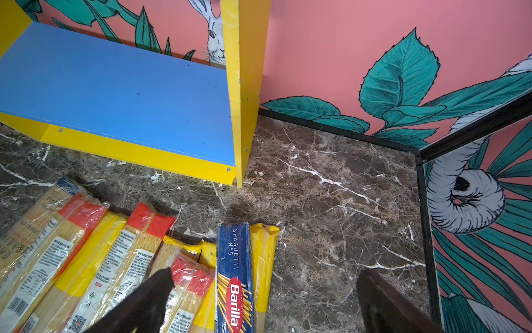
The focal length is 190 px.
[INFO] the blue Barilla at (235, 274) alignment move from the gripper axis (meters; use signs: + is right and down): -0.056, 0.233
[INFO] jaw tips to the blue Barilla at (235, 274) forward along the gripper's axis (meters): 0.173
